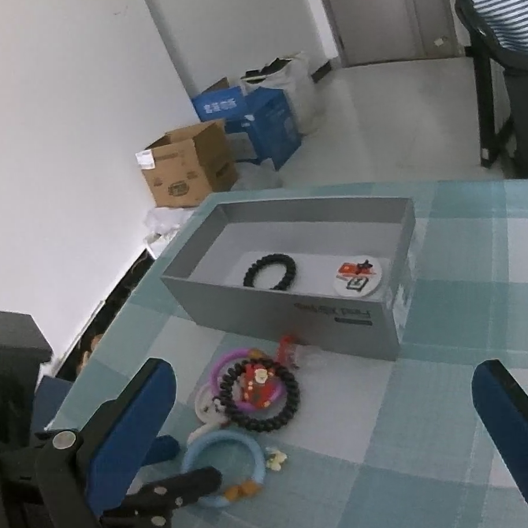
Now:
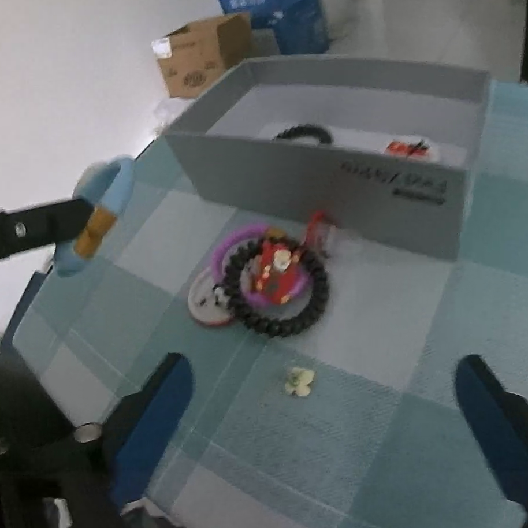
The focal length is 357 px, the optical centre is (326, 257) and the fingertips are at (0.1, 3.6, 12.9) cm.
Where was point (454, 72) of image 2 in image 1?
[385, 201]
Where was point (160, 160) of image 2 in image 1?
[158, 291]
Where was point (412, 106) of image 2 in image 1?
[357, 232]
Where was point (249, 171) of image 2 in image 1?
[228, 307]
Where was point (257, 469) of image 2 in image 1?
out of view
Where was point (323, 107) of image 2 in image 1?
[286, 237]
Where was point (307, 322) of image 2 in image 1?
[284, 419]
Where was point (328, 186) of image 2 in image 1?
[290, 316]
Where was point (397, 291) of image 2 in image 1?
[351, 389]
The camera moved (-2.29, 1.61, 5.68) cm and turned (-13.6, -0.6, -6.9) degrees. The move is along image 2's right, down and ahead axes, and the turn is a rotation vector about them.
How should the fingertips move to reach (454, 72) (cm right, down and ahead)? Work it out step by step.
Same point in image 1: (385, 201)
Lens distortion: too large to triangulate
Estimated depth ≈ 18.1 cm
Right of the camera ≈ 7.6 cm
Down from the camera ≈ -11.0 cm
Offset = (right, down, depth) - fingertips = (7.6, -11.0, 18.1) - (0.1, 3.6, 12.9) = (7.5, -14.6, 5.2) cm
Is that point where the fingertips would close? no
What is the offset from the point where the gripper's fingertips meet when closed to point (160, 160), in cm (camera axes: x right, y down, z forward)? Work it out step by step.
Same point in image 1: (158, 291)
Lens distortion: too large to triangulate
Estimated depth ≈ 29.1 cm
Right of the camera ≈ -15.1 cm
Down from the camera ≈ -8.9 cm
Offset = (right, down, depth) - fingertips = (-15.1, -8.9, 29.1) - (0.1, 3.6, 12.9) = (-15.2, -12.5, 16.2) cm
Is that point where the fingertips would close? no
